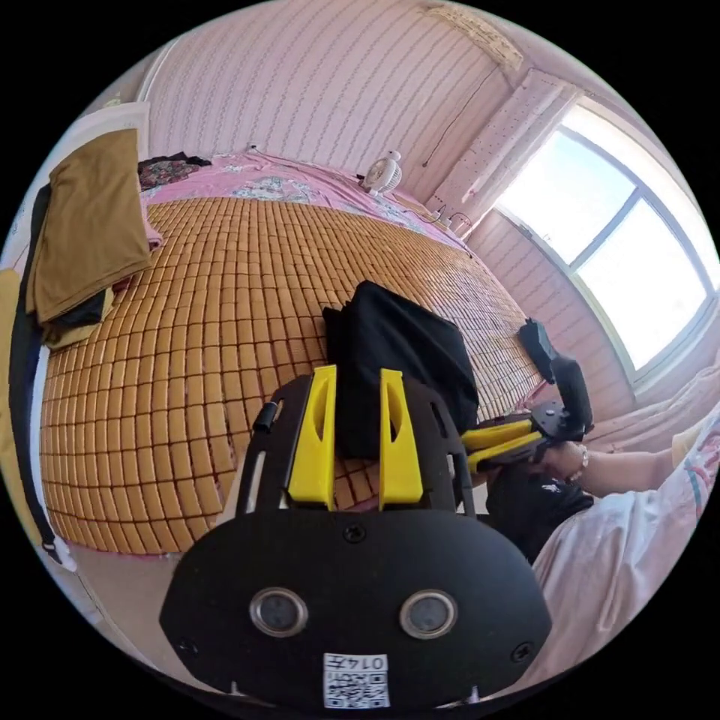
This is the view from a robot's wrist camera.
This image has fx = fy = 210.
Prompt: Which is nearer in depth, the spot at (382, 229) or the spot at (443, 199)? Reply in plain English.
Response: Should be the spot at (382, 229).

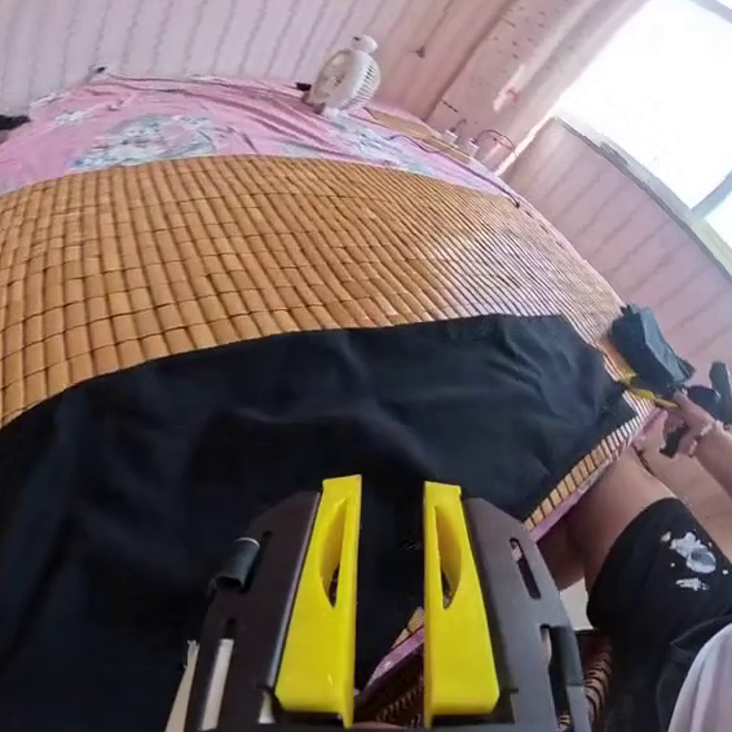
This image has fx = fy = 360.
Prompt: Which is nearer in depth, the spot at (318, 374) or the spot at (179, 241)? Reply in plain English.
Response: Should be the spot at (318, 374).

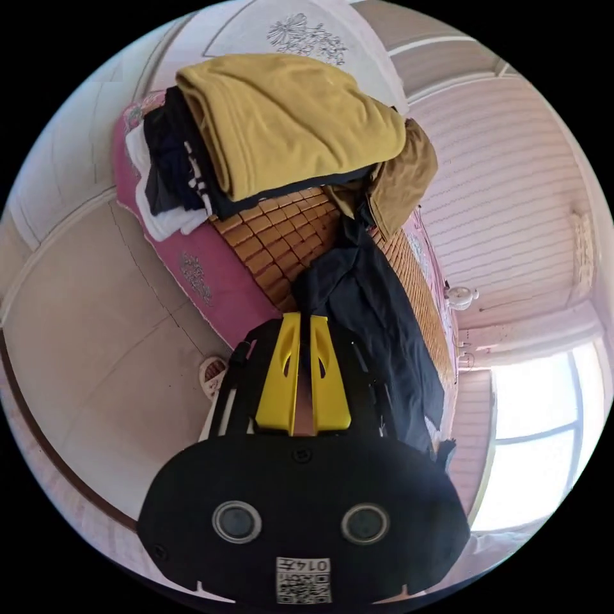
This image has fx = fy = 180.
Prompt: Which is nearer in depth, the spot at (412, 268) or the spot at (286, 186)? Reply in plain English.
Response: Should be the spot at (286, 186).

